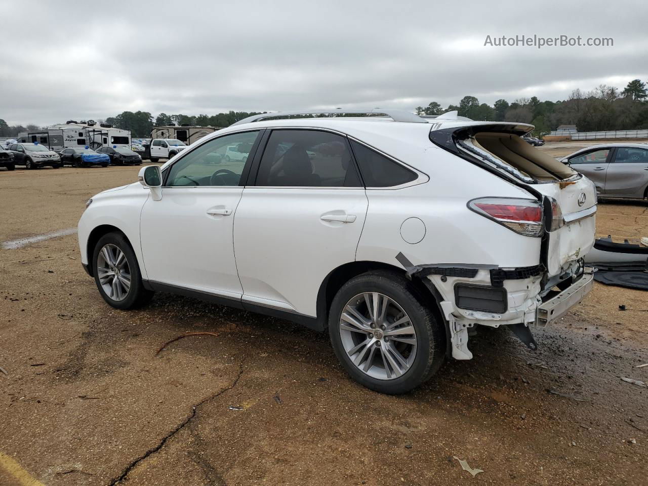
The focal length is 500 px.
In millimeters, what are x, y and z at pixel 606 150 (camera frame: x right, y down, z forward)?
(6647, -2172, 11703)

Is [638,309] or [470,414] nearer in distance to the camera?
[470,414]

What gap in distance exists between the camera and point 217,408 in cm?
315

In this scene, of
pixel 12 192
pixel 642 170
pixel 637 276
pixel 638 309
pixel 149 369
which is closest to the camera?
pixel 149 369

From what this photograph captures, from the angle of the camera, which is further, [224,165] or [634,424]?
[224,165]

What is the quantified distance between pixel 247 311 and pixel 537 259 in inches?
115

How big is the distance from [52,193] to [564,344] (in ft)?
52.6

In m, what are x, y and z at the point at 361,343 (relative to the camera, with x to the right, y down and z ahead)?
(0.25, 0.68, 3.34)

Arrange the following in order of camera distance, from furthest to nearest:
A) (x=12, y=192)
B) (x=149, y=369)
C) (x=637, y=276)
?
(x=12, y=192) > (x=637, y=276) > (x=149, y=369)

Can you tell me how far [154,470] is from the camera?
2.58 metres

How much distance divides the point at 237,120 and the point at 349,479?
3.40 m

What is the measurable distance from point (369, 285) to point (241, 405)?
3.68 ft

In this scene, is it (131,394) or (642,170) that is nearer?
(131,394)

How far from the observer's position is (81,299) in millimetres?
5273

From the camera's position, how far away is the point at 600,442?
2.83m

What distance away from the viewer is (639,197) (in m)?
11.4

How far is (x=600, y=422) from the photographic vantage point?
303 centimetres

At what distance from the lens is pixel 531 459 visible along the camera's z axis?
266 cm

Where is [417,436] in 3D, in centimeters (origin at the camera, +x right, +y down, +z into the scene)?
(54, 111, 285)

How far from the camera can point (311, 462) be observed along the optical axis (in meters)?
2.64

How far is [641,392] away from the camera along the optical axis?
11.2ft

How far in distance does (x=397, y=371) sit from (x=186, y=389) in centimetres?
144

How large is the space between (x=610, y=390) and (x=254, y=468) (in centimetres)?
248
